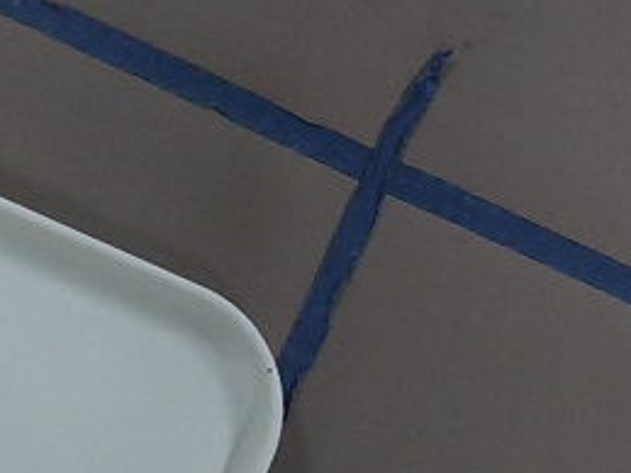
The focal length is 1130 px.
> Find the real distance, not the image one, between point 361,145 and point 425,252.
Around 1.4 inches
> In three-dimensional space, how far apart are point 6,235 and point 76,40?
Around 2.3 inches
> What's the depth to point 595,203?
Around 12.7 inches
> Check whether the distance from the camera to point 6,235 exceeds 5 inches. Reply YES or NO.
YES
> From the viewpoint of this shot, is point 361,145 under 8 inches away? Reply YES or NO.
NO
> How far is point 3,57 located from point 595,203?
Around 6.6 inches
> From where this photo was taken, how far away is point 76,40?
Around 12.6 inches
